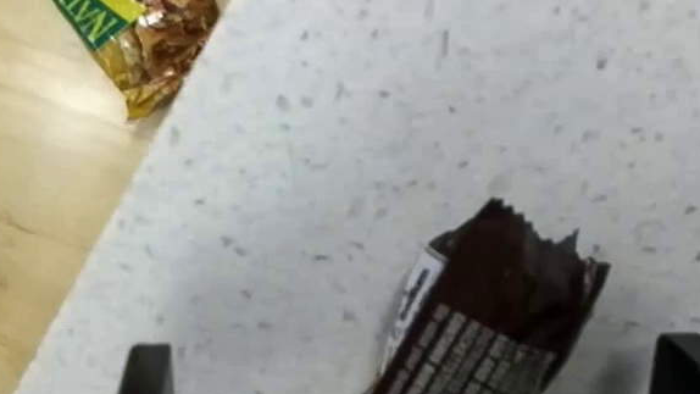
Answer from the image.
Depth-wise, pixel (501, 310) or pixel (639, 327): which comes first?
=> Pixel (501, 310).
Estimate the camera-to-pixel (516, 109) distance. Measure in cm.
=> Approximately 17.1 cm.
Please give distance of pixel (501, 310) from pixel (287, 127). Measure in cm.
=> Approximately 5.3 cm.
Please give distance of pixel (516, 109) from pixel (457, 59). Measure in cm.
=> Approximately 1.4 cm.
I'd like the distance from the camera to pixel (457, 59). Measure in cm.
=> Approximately 16.8 cm.
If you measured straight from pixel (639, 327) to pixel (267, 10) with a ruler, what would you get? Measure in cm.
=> Approximately 9.5 cm.
